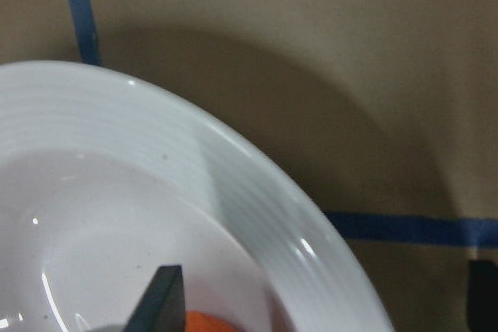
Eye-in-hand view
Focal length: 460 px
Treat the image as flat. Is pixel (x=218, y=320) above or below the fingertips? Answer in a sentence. In the image, pixel (x=218, y=320) is below the fingertips.
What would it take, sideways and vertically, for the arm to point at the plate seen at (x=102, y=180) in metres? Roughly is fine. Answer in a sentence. Lining up the fingers on the plate seen at (x=102, y=180) means moving them 0.08 meters left and 0.03 meters up.
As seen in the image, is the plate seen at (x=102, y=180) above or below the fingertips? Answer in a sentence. In the image, the plate seen at (x=102, y=180) is above the fingertips.
